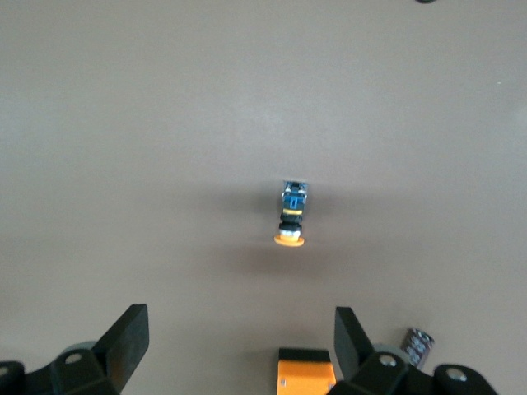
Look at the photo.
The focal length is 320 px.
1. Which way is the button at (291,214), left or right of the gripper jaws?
right
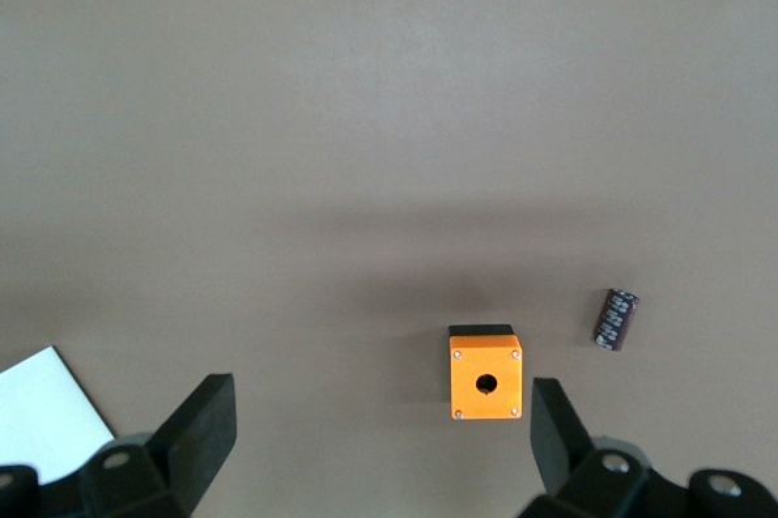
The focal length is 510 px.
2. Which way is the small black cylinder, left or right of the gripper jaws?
right
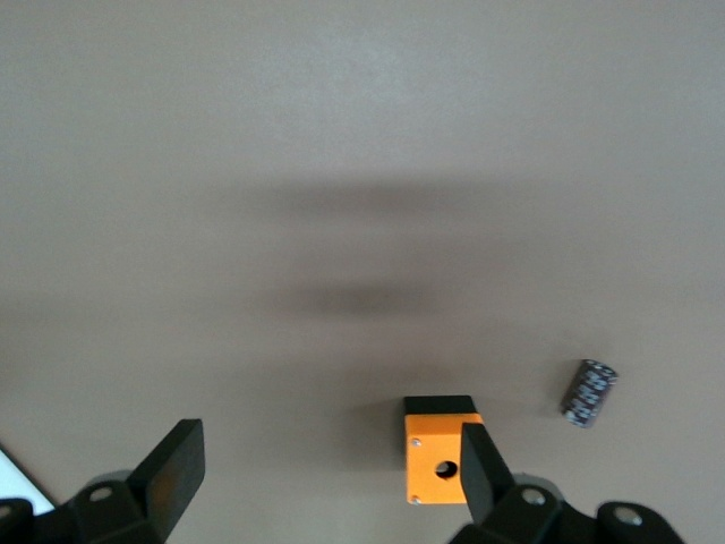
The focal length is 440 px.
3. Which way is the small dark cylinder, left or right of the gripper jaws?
right
